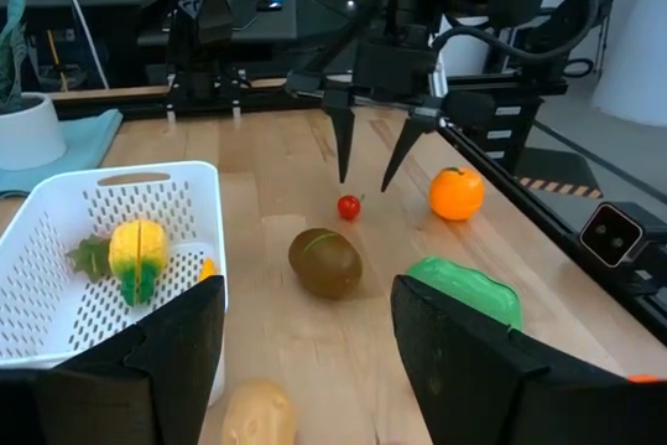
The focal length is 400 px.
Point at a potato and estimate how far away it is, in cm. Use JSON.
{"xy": [261, 420], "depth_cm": 21.7}
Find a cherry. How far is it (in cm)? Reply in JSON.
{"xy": [349, 203], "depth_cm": 41.2}
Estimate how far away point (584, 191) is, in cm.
201.0
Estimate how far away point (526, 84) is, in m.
0.695
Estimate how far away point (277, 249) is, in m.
0.383
